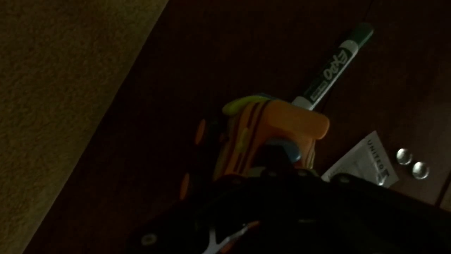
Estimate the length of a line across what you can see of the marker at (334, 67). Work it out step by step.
Actual size ≈ 1.7 cm
Edge pixels: (327, 61), (341, 73)
Apparent size = √((341 - 327)² + (73 - 61)²) = 18 px
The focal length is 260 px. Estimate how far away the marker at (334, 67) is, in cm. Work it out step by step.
Depth = focal length · actual size / apparent size = 260 · 1.7 / 18 = 24.6 cm
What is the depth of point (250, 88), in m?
0.221
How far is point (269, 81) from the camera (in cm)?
22.6
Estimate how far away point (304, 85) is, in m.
0.238
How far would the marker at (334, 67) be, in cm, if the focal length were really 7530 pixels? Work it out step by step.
Depth = focal length · actual size / apparent size = 7530 · 1.7 / 18 = 711.2 cm
